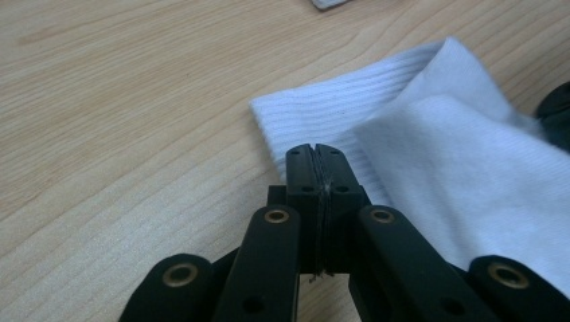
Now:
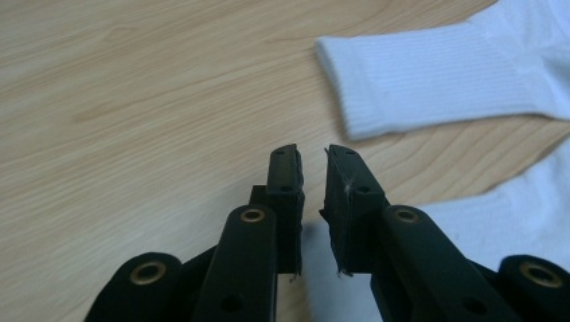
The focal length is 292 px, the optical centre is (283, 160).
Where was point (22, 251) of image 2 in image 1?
out of view
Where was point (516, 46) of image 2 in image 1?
out of view
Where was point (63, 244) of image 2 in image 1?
[12, 151]
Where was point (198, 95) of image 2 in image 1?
[148, 16]
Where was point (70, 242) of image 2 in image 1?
[20, 148]
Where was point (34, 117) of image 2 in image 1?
out of view
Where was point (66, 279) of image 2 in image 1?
[17, 180]
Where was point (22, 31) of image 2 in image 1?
out of view
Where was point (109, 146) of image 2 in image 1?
[58, 64]
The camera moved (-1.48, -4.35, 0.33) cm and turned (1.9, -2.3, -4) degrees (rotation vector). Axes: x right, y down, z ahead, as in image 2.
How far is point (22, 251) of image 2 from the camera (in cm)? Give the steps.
Same point in image 1: out of view, so can't triangulate
Depth by eye ≈ 12.2 cm
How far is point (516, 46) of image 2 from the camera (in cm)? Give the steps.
Same point in image 1: out of view, so can't triangulate
Depth by eye ≈ 18.1 cm
